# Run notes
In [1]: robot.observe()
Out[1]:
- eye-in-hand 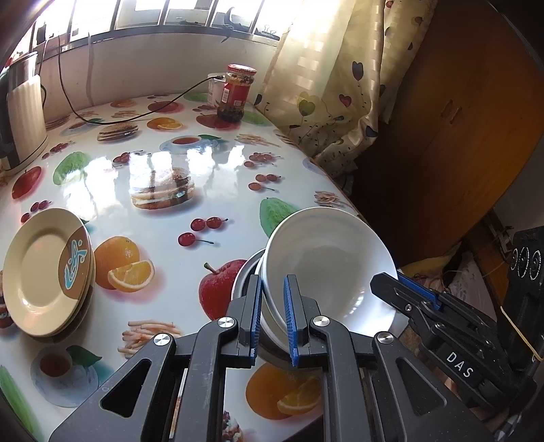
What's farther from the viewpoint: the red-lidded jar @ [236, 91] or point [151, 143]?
Probably the red-lidded jar @ [236, 91].
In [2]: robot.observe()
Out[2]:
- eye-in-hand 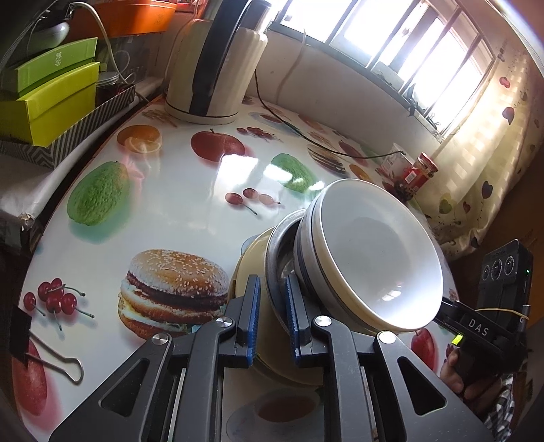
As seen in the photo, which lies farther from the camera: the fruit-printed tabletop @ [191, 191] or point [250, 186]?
I think point [250, 186].
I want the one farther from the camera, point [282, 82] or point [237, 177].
Farther: point [282, 82]
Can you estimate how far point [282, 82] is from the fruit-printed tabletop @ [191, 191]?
I'd say 43.9cm.
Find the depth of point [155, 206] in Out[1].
That's 24.1cm.
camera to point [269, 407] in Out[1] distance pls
Approximately 14.4cm.
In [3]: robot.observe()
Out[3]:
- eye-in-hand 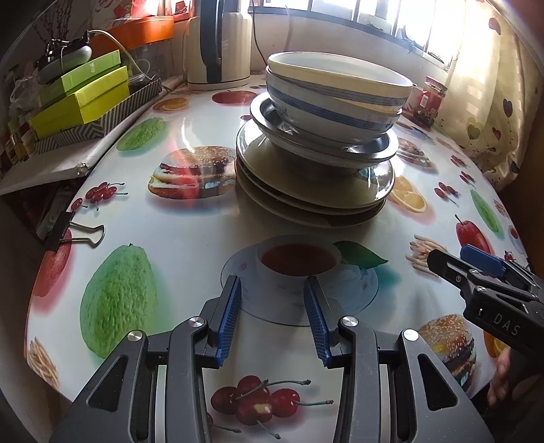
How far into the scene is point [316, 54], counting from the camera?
14.2cm or so.
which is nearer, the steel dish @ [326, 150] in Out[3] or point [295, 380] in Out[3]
It looks like point [295, 380] in Out[3] is nearer.
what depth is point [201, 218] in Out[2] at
Roughly 20.4cm.
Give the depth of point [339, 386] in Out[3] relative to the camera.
About 9.4cm.
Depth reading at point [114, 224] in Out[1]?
Maybe 20.5cm.
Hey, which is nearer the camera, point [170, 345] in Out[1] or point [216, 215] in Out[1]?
Looks like point [170, 345] in Out[1].
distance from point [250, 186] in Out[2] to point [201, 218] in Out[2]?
It's about 8.3cm.
